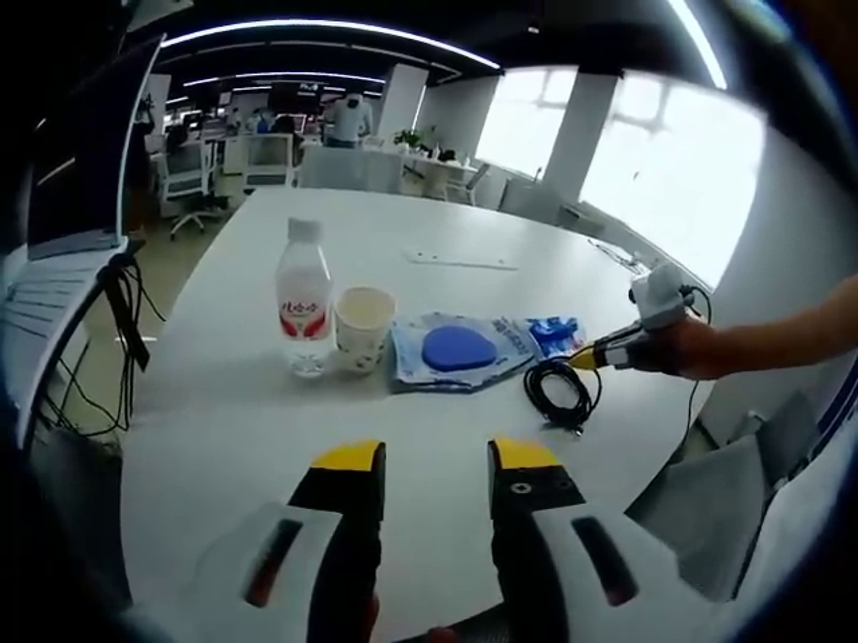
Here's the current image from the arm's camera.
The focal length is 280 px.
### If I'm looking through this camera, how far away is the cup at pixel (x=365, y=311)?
I'd say 30.2 centimetres.

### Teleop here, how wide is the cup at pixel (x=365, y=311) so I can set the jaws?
Best guess: 5.3 centimetres.

